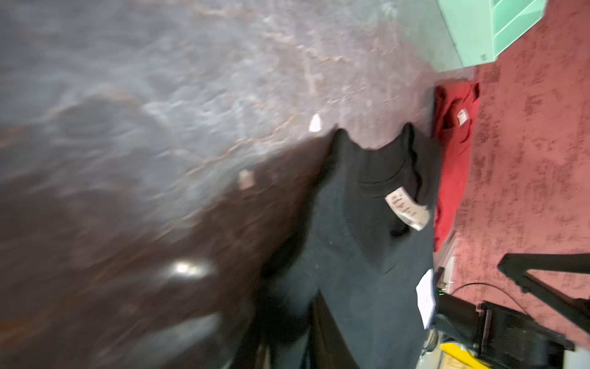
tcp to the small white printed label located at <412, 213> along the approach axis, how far Roughly 0.094 m.
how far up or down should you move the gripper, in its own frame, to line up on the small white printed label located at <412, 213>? 0.020 m down.
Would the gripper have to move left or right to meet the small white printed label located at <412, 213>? Right.
